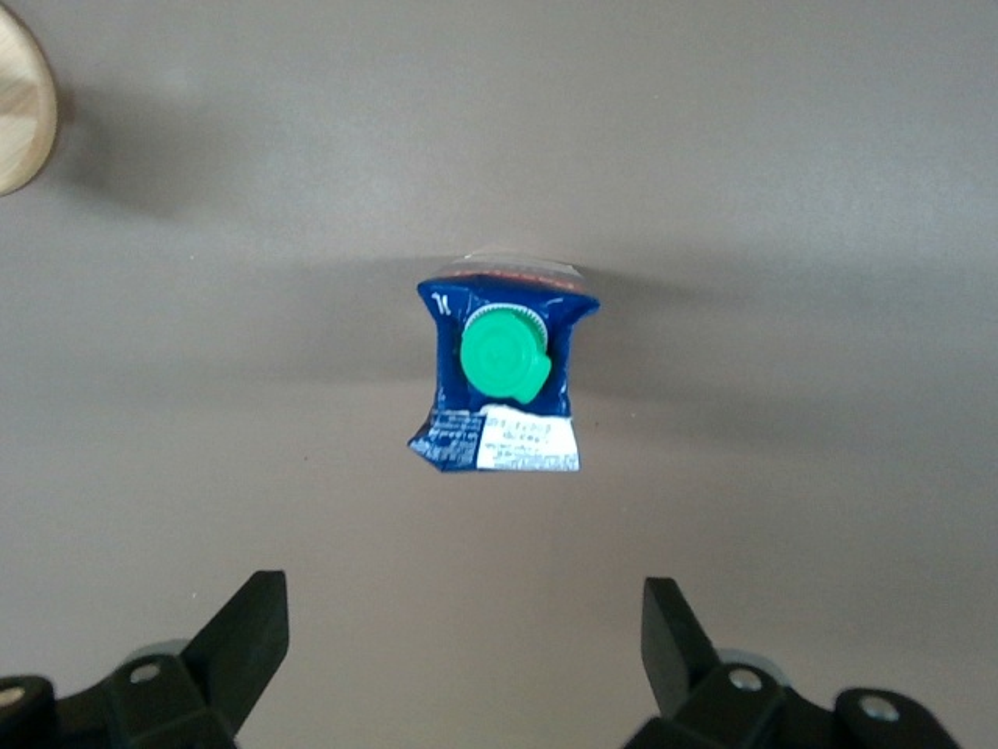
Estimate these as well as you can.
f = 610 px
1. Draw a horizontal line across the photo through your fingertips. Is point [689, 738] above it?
No
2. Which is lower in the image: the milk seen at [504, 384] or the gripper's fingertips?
The gripper's fingertips
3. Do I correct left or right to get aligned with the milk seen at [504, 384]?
Right
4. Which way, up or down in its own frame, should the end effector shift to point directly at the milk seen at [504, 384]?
Up
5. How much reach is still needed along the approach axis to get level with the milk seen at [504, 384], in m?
Roughly 0.060 m
